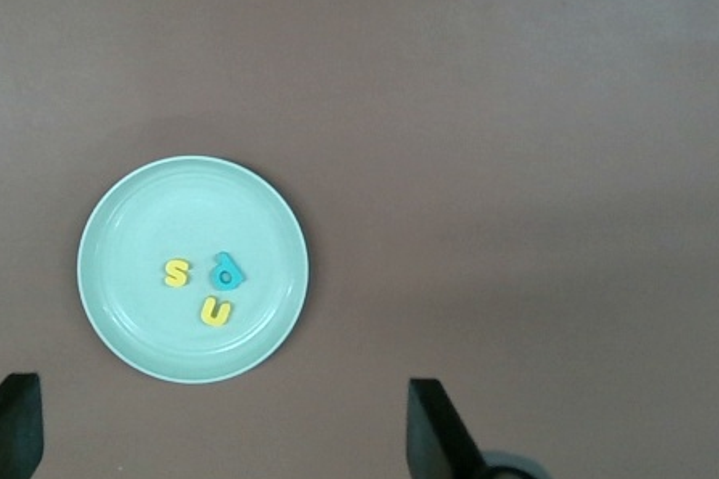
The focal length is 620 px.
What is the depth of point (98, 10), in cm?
54.7
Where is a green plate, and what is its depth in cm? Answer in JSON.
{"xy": [131, 315], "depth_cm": 55.6}
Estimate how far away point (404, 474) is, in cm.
57.1
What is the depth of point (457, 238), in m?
0.560
